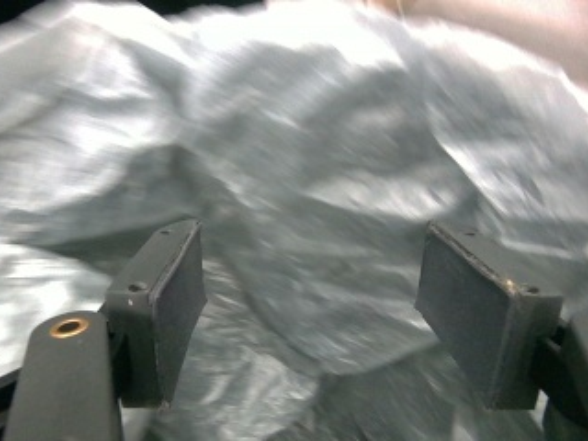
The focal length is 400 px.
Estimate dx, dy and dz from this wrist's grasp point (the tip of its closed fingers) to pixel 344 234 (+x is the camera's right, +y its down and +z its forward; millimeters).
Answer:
(14, -2, 26)

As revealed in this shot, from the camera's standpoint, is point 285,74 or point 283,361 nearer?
point 285,74

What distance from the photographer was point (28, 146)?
0.125 meters

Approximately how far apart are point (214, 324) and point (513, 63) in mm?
152

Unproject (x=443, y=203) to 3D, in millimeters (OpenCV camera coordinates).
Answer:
(36, -4, 99)

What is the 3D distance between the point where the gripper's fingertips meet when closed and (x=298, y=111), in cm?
4.1

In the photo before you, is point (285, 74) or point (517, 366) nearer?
point (517, 366)

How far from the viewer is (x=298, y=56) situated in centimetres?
11.5

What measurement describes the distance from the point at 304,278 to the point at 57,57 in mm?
114

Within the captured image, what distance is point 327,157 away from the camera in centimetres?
12.7

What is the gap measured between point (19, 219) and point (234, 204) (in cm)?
7.4

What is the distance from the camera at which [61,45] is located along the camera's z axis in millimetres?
120

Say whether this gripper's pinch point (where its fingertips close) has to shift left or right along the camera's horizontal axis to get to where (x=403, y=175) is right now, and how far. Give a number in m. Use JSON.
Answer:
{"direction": "right", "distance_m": 0.030}

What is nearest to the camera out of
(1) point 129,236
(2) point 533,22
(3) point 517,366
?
(3) point 517,366

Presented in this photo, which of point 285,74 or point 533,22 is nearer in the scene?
point 285,74

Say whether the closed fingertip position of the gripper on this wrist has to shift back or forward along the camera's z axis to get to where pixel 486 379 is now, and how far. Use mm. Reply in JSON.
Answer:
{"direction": "back", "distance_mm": 34}

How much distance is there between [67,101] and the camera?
0.125 m

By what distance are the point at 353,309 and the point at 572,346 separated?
3.75 inches

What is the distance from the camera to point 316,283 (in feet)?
0.515

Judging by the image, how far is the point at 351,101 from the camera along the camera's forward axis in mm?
115

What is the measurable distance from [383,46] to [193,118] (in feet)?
0.210

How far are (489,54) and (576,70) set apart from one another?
1.745m

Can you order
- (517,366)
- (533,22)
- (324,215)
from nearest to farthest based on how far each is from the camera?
(517,366)
(324,215)
(533,22)

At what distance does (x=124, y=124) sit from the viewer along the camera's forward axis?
0.432ft

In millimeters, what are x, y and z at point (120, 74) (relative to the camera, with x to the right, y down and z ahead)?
(-56, -47, 126)

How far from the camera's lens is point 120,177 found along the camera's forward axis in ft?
0.452

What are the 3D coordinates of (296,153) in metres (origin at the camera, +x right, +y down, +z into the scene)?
(0.001, -0.021, 0.128)
